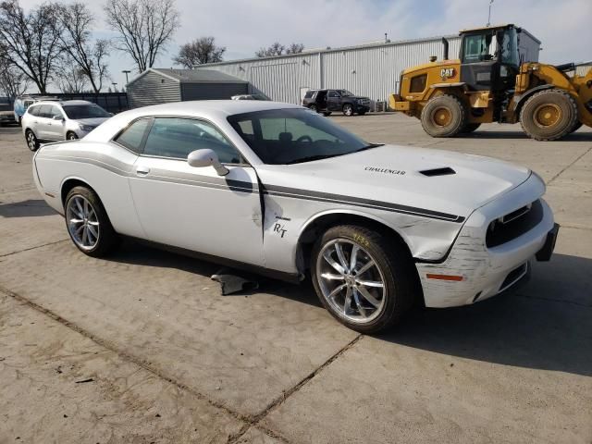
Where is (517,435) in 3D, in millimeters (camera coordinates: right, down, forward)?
(1019, 981, 2240)

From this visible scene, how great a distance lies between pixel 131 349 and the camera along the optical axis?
311 cm

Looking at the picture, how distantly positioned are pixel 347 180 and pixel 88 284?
2500 mm

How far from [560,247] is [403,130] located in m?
14.0

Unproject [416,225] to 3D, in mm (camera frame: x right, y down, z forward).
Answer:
(690, 19, 2785)

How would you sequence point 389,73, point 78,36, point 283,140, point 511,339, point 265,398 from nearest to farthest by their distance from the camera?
point 265,398
point 511,339
point 283,140
point 389,73
point 78,36

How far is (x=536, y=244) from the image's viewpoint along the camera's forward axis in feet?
9.98

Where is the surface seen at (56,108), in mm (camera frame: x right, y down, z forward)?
(-7415, -3514, 15102)

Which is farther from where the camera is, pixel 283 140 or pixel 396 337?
pixel 283 140

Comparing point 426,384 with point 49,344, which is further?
point 49,344

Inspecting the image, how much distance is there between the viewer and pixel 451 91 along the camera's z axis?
14016 mm

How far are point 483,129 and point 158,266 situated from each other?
49.5 ft

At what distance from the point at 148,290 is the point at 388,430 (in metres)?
2.41

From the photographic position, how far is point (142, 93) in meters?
46.9

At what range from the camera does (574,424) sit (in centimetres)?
229

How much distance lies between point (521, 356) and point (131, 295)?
9.40 ft

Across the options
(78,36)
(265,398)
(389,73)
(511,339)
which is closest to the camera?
(265,398)

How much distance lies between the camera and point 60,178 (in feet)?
16.0

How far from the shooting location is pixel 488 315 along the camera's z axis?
3.36m

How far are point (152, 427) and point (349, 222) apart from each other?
5.33ft

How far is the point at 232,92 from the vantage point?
47.2 m

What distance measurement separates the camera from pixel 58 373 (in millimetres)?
2877

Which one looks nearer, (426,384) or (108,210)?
(426,384)
